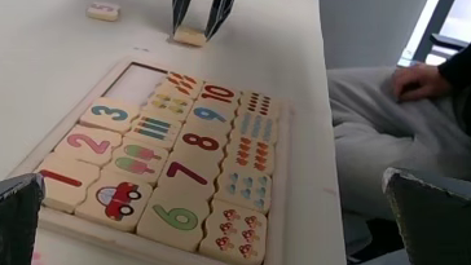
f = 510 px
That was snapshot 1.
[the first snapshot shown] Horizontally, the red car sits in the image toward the left.
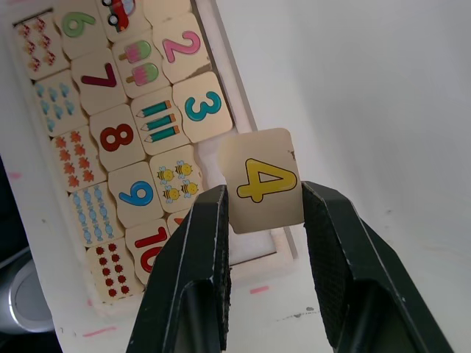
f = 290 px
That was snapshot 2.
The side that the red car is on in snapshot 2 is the left.
